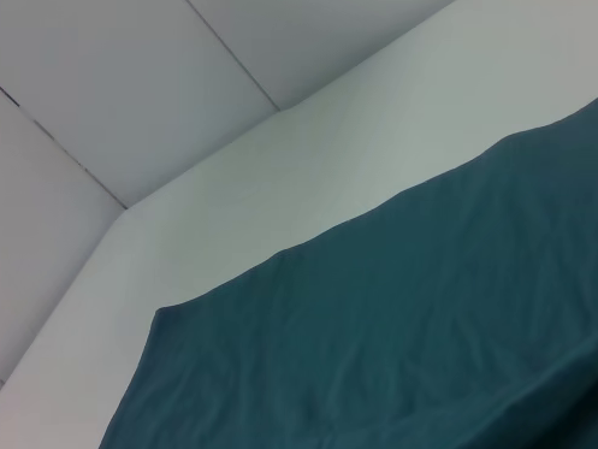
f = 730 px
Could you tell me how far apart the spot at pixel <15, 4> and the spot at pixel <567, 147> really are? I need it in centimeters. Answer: about 88.2 centimeters
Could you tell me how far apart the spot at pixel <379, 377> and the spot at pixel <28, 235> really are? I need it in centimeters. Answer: about 85.7 centimeters
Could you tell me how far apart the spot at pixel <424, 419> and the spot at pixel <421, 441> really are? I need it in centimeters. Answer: about 1.5 centimeters
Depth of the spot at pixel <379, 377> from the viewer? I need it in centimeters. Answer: about 46.8 centimeters
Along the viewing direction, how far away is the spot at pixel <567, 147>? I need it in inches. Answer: about 20.3 inches
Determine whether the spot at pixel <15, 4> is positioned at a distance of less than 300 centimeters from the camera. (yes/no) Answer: yes
